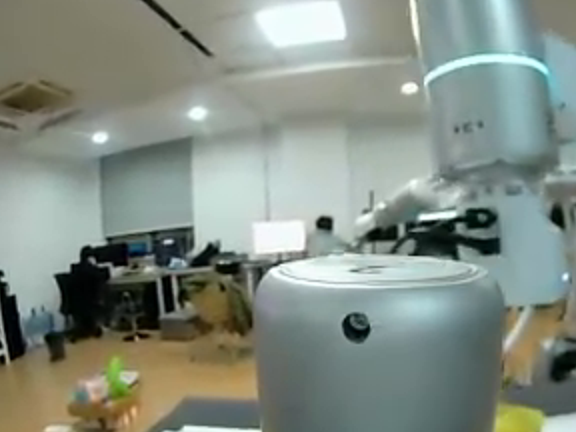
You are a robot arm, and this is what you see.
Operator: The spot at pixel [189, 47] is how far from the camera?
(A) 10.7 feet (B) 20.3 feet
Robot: (A)
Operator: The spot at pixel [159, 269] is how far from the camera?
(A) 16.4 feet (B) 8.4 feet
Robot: (A)
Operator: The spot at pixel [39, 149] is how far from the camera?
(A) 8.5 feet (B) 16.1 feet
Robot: (B)
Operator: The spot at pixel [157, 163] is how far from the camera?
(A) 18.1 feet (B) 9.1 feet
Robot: (A)
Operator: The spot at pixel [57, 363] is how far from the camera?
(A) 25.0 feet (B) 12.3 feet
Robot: (B)
